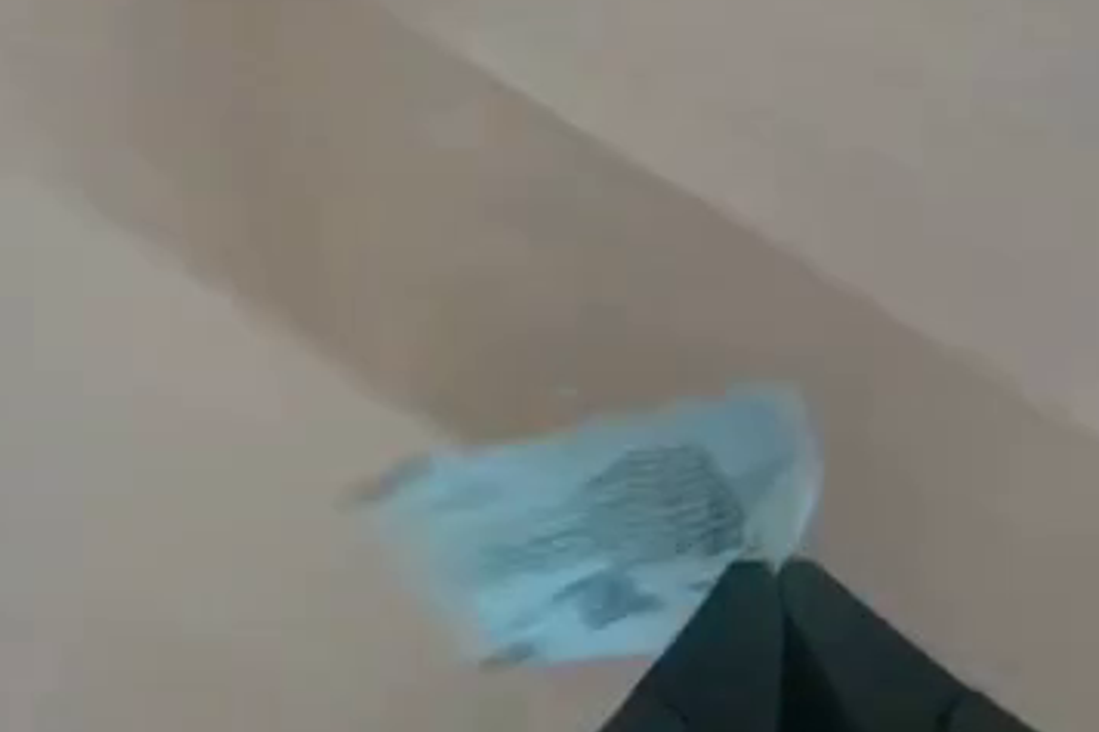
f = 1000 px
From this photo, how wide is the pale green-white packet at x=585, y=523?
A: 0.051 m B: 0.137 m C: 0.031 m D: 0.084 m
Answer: C
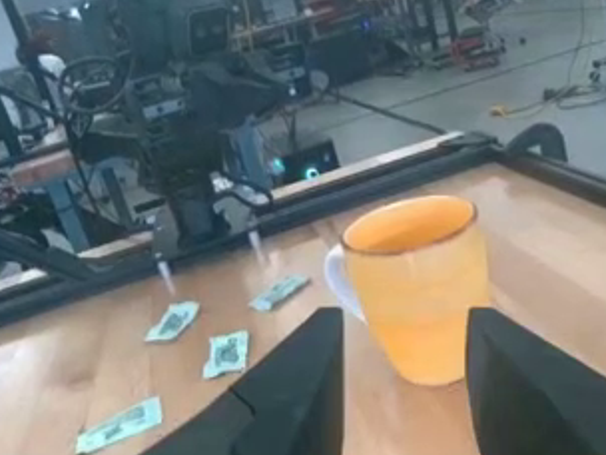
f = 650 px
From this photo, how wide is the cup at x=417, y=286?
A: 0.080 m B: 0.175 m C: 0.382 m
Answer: A
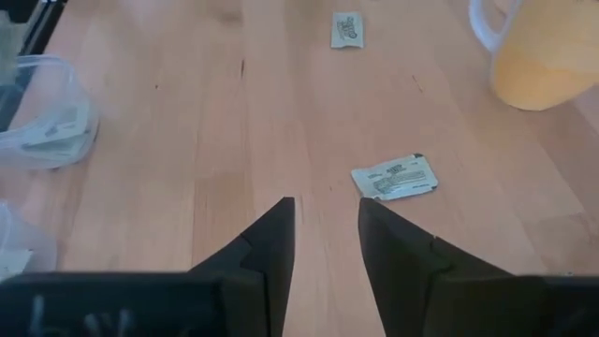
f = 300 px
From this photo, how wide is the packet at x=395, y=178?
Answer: 0.031 m
